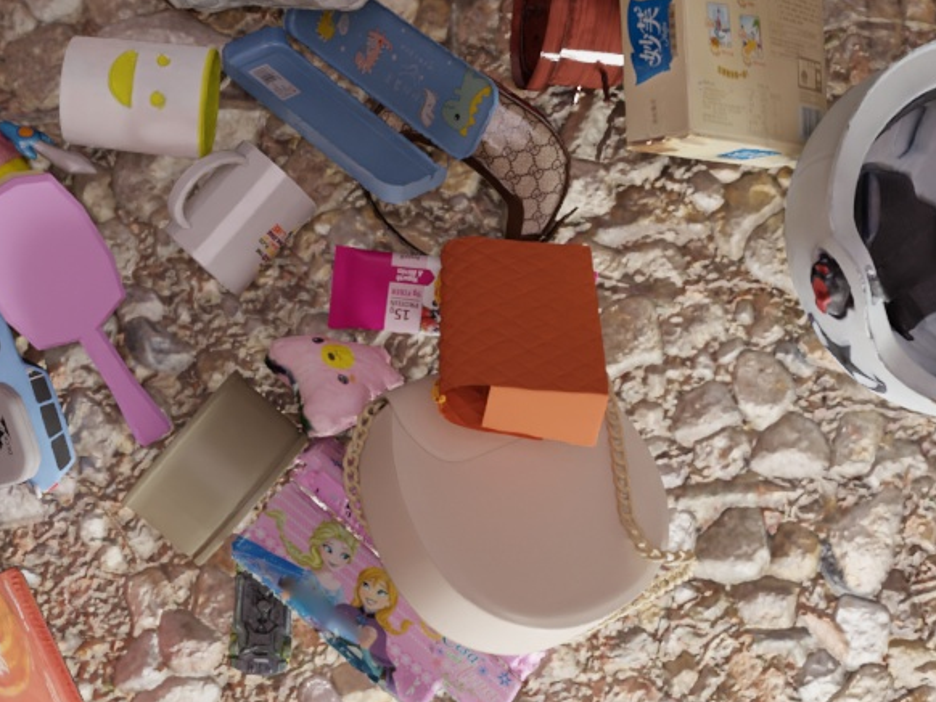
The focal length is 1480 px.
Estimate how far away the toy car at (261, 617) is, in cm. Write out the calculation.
Edges: (250, 574), (244, 674)
True size ≈ 7.6 cm
Size in pixels = √((250 - 244)² + (674 - 574)²) = 100 px
Depth = focal length × true size / size in pixels = 1480 × 7.6 / 100 = 112.5 cm
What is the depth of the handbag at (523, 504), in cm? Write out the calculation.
Edges: (353, 500), (668, 500)
True size ≈ 22.2 cm
Size in pixels = 668 - 353 = 315 px
Depth = focal length × true size / size in pixels = 1480 × 22.2 / 315 = 104.3 cm
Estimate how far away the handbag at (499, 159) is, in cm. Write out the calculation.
Edges: (400, 243), (546, 118)
True size ≈ 14.4 cm
Size in pixels = √((546 - 400)² + (243 - 118)²) = 192 px
Depth = focal length × true size / size in pixels = 1480 × 14.4 / 192 = 111.0 cm
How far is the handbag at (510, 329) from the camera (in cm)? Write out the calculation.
Edges: (521, 239), (521, 436)
True size ≈ 13.6 cm
Size in pixels = 436 - 239 = 197 px
Depth = focal length × true size / size in pixels = 1480 × 13.6 / 197 = 102.2 cm
